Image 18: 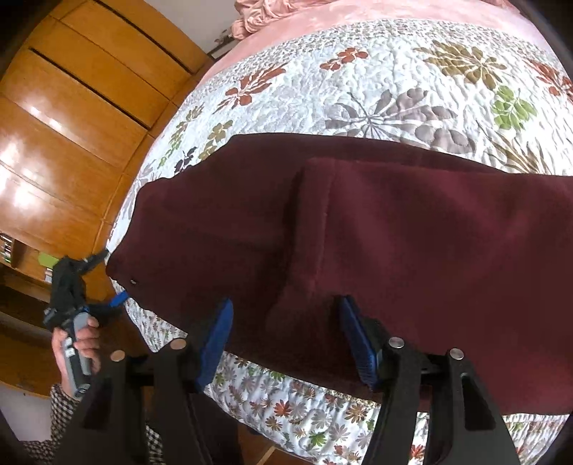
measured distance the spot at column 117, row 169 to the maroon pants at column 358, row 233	178 cm
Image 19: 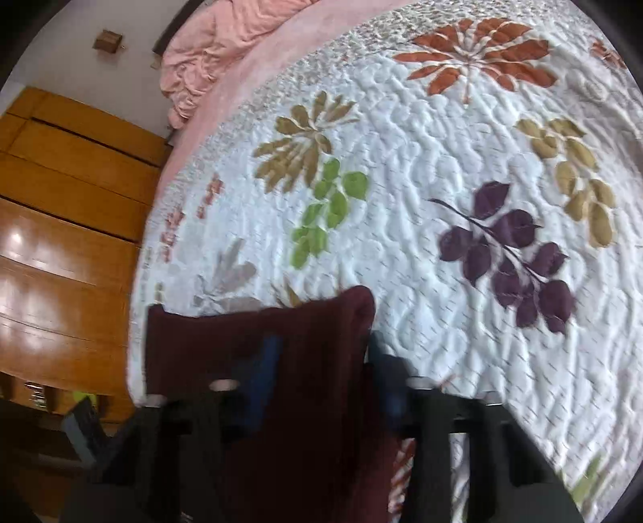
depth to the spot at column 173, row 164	75 cm
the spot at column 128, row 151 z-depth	150 cm
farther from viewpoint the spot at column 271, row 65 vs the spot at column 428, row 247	the spot at column 271, row 65
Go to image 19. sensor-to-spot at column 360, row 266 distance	16 cm
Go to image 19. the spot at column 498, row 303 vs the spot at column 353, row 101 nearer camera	the spot at column 498, row 303
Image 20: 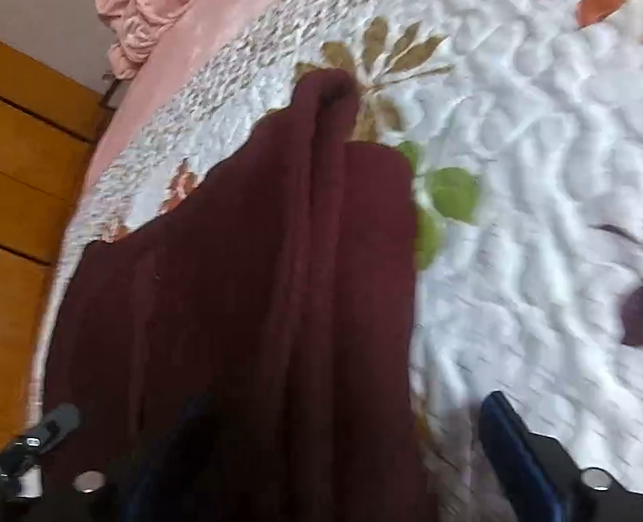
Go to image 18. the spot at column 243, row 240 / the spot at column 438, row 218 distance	14 cm
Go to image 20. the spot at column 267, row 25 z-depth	38 cm
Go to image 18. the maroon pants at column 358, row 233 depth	12 cm
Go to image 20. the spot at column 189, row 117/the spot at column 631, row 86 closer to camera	the spot at column 631, row 86
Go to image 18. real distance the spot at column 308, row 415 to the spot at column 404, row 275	11 cm
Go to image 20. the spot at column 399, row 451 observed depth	11 cm
